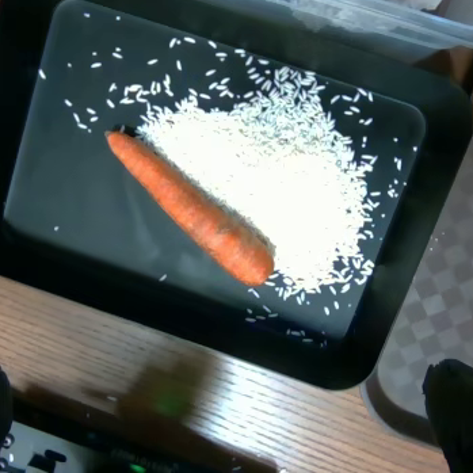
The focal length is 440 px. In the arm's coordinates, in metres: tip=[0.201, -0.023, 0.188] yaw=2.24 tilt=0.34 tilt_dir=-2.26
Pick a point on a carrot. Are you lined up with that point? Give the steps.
Carrot: at (225, 237)
Going straight down, the gripper lands at: (234, 251)
Error right in the image ≈ -0.005 m
Error up in the image ≈ 0.008 m
Image right, in the arm's axes = (cos(yaw), sin(yaw)) = (cos(2.24), sin(2.24)) = (-0.620, 0.784)
Image up, in the arm's axes = (-sin(yaw), cos(yaw)) = (-0.784, -0.620)
Move = error right × image right + error up × image up = -0.005 × (-0.620, 0.784) + 0.008 × (-0.784, -0.620) = (-0.003, -0.009) m
Target = tip + move = (0.201, -0.023) + (-0.003, -0.009) = (0.198, -0.032) m
Length of the move = √((-0.003)² + (-0.009)²) = 0.009 m
Lined up (within 0.02 m)? 0.009 < 0.02, so yes
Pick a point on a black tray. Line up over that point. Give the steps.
Black tray: at (44, 182)
Going straight down, the gripper lands at: (234, 251)
Error right in the image ≈ -0.129 m
Error up in the image ≈ 0.040 m
Image right, in the arm's axes = (cos(yaw), sin(yaw)) = (cos(2.24), sin(2.24)) = (-0.620, 0.784)
Image up, in the arm's axes = (-sin(yaw), cos(yaw)) = (-0.784, -0.620)
Move = error right × image right + error up × image up = -0.129 × (-0.620, 0.784) + 0.040 × (-0.784, -0.620) = (0.049, -0.126) m
Target = tip + move = (0.201, -0.023) + (0.049, -0.126) = (0.250, -0.149) m
Length of the move = √(0.049² + (-0.126)²) = 0.135 m
Lined up before the move (within 0.02 m)? 0.135 ≥ 0.02, so no
